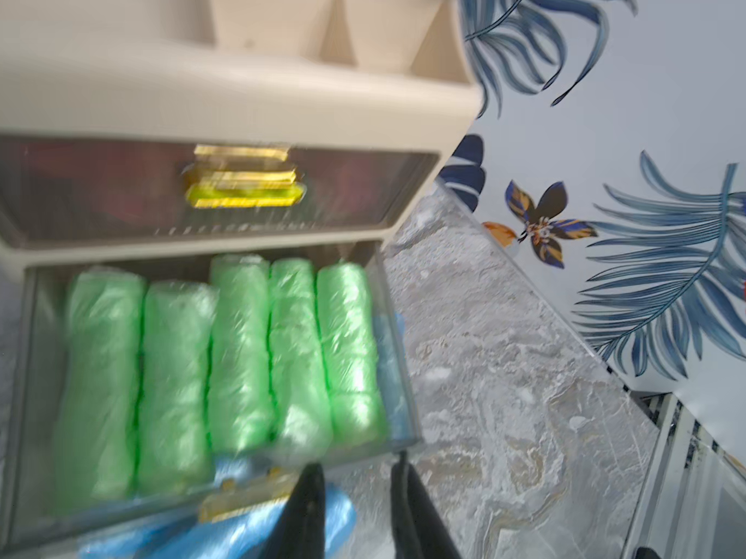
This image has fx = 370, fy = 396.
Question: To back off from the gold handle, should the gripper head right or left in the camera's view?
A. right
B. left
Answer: A

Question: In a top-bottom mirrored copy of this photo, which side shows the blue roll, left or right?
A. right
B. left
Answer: B

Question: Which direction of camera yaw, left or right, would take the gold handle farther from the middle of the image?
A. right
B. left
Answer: A

